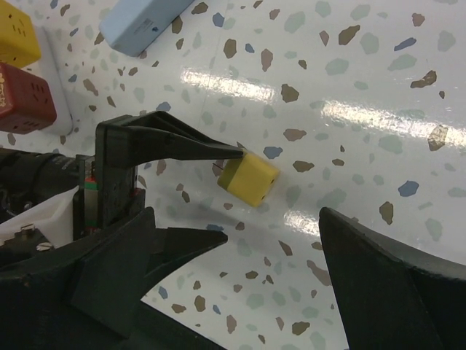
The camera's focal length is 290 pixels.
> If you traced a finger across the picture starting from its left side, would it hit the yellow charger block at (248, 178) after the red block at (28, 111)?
yes
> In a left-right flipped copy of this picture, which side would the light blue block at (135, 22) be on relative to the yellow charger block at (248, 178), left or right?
right
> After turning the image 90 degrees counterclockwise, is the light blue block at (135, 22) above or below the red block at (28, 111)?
above
